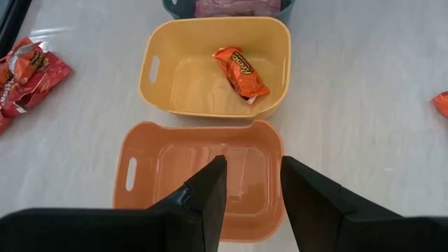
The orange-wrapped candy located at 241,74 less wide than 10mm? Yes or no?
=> no
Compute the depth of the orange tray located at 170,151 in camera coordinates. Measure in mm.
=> 267mm
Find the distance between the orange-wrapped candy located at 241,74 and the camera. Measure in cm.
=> 26.0cm
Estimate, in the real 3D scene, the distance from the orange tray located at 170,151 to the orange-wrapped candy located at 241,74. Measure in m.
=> 0.122m
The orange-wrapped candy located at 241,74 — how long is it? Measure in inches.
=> 2.7in
